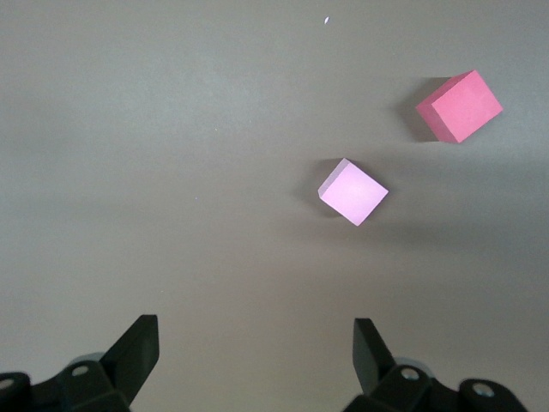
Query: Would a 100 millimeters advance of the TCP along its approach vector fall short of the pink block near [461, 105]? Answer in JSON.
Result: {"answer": true}
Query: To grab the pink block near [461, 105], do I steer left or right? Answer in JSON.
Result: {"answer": "right"}
